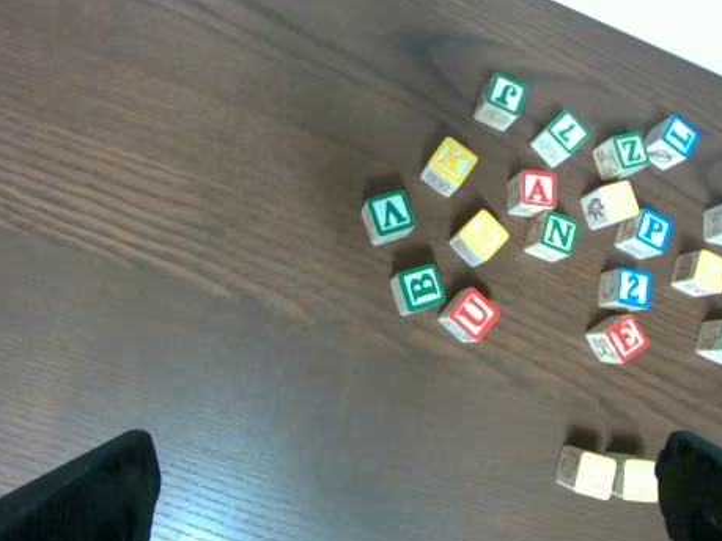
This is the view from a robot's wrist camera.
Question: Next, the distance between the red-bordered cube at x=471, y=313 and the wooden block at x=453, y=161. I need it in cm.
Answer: I get 11.8 cm.

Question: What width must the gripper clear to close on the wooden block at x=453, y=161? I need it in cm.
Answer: About 3.0 cm across.

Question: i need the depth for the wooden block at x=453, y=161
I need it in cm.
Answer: 39.5 cm from the camera.

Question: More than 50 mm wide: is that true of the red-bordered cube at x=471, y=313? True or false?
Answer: False.

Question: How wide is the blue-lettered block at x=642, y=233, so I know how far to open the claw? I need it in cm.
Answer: About 4.0 cm, judging by the image.

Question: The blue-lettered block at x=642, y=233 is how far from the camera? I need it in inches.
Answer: Roughly 16.6 in.

